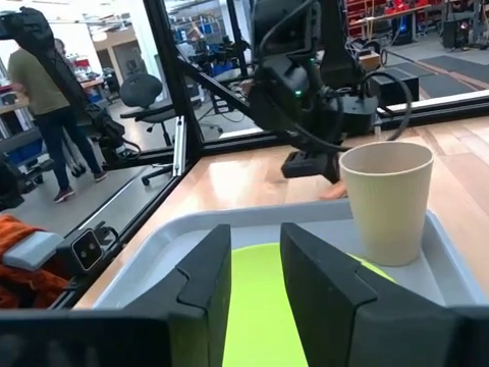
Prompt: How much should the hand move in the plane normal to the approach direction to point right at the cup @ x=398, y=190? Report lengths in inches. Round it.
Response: Right by 5 inches, down by 2 inches.

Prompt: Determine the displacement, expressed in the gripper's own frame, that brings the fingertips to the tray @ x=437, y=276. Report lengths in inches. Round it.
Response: Right by 7 inches, down by 5 inches, forward by 6 inches.

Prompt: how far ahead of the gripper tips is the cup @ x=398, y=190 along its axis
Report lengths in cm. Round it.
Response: 16 centimeters.

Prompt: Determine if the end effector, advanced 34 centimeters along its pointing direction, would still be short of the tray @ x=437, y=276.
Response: No.

